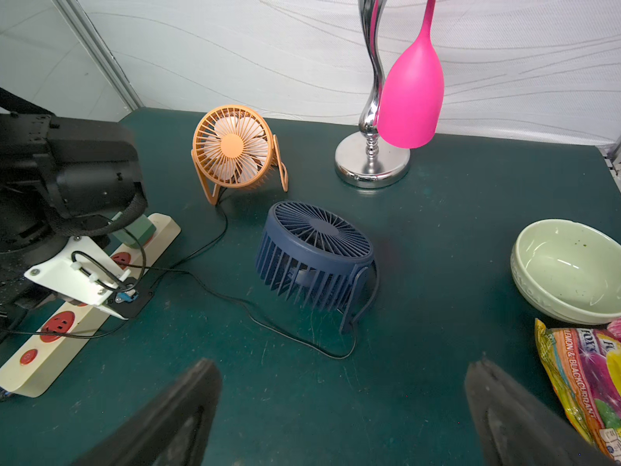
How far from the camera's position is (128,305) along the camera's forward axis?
0.297 m

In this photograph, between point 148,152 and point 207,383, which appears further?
point 148,152

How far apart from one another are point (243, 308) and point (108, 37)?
76.8 centimetres

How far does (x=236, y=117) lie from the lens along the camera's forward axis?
440 mm

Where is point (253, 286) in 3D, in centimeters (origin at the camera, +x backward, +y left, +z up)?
(-38.7, 7.8, -7.0)

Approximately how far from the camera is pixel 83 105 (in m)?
0.742

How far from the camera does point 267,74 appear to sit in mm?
608

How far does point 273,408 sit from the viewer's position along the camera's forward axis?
291 mm

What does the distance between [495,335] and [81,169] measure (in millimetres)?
434

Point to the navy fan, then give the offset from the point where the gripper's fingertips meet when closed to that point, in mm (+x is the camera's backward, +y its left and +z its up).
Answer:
(316,251), offset (-154, 4, 33)

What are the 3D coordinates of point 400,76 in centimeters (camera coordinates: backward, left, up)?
(-29.1, -10.6, 17.0)

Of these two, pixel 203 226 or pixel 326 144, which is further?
pixel 326 144

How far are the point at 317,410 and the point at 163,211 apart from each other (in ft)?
1.389

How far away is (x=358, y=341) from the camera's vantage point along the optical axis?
1.031 feet

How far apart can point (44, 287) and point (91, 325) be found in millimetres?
114

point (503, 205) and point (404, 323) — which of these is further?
point (503, 205)

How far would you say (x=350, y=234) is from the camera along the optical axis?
12.54 inches

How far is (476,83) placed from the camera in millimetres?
458

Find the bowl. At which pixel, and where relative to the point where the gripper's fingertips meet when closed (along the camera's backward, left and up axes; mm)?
(578, 269), offset (-190, -318, 6)
